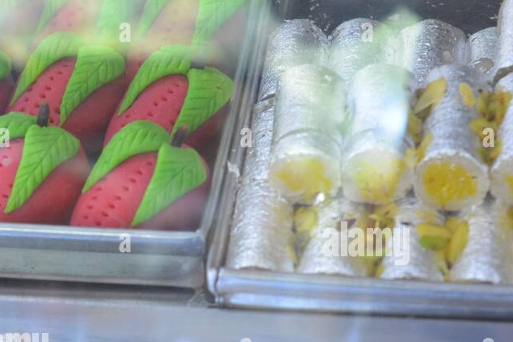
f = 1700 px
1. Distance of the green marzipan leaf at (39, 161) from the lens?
About 0.649 meters.
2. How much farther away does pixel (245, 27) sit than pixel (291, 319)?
About 0.116 meters.
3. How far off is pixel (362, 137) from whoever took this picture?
About 0.614 meters.
